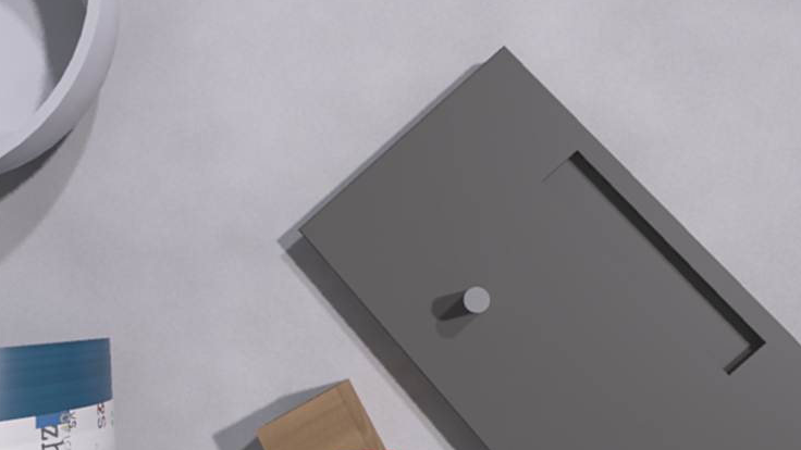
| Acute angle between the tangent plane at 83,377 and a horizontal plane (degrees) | 79 |
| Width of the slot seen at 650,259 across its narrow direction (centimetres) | 1 |
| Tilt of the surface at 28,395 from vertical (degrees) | 40 |
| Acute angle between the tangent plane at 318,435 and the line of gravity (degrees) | 90 |
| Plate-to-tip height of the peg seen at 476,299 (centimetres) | 1 |
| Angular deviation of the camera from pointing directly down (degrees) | 7 |
